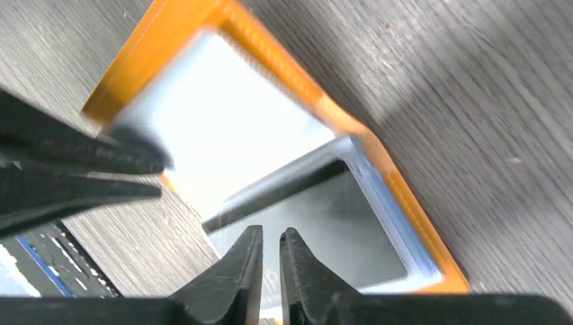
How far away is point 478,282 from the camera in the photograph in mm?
152

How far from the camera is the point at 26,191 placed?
0.408 ft

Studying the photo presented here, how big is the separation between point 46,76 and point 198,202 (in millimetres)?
120

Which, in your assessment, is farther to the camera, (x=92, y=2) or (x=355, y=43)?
(x=92, y=2)

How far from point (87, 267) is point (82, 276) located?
0.02 meters

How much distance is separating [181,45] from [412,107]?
8.2 centimetres

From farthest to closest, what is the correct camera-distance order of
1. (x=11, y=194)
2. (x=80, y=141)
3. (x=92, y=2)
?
(x=92, y=2)
(x=80, y=141)
(x=11, y=194)

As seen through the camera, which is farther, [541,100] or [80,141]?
[80,141]

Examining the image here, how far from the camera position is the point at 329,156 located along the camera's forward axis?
0.14 m

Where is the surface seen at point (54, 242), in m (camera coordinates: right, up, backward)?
(-0.185, -0.064, -0.299)

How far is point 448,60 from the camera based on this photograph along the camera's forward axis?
5.04 inches

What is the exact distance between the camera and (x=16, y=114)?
0.410 feet

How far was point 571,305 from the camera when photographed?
0.454ft

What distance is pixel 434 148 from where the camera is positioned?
0.14 m

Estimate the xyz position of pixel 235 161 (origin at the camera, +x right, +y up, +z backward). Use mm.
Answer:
(-22, 0, -166)

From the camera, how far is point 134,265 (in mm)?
259

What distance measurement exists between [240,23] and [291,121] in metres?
0.04

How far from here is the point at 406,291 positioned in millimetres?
155

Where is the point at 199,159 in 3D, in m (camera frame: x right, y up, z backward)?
(-0.039, 0.001, -0.175)

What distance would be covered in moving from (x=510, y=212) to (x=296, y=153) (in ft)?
0.26

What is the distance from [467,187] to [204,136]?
0.339 feet

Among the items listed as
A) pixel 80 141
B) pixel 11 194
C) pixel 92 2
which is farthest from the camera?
pixel 92 2

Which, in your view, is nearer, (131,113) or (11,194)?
(11,194)
